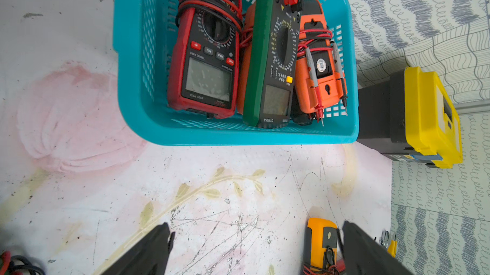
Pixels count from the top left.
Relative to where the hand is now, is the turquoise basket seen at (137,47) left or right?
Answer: left
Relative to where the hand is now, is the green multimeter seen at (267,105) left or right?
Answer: right
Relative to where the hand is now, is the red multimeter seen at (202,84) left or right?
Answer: left
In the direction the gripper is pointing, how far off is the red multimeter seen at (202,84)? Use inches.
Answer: approximately 6.1 inches
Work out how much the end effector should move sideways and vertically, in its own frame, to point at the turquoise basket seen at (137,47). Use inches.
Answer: left by 3.4 inches and up by 3.2 inches
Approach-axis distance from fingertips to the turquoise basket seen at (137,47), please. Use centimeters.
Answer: approximately 8.3 centimeters
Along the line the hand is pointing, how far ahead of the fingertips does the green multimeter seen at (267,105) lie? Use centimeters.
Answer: approximately 16.1 centimeters
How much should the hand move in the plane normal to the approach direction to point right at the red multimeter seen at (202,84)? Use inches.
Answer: left by 2.5 inches and up by 1.5 inches
